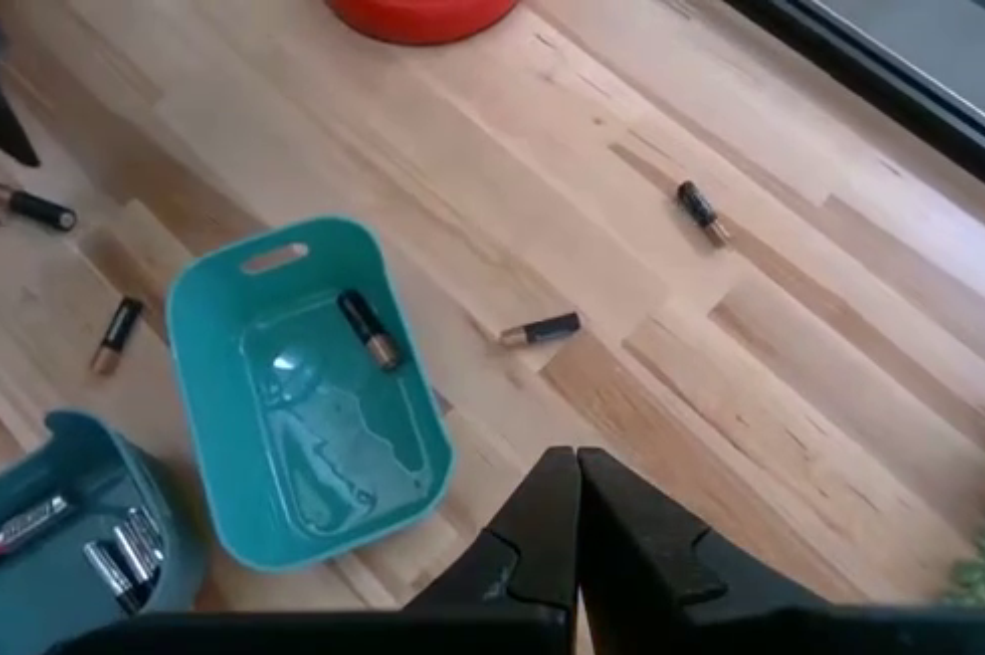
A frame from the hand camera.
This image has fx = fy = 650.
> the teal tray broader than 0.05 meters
yes
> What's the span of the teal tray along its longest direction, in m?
~0.159 meters
